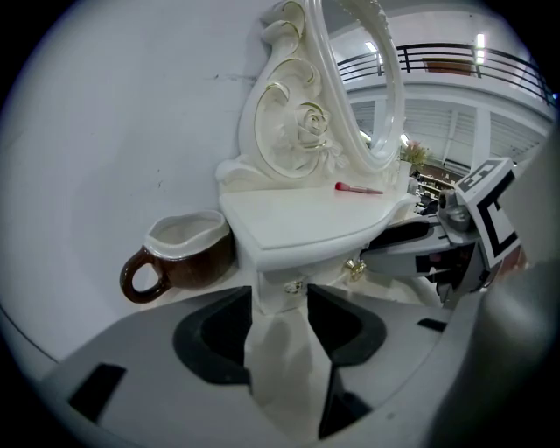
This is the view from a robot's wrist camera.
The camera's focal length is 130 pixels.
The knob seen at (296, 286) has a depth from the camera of 111 mm.
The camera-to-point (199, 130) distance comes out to 130 mm.
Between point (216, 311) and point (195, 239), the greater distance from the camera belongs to point (195, 239).
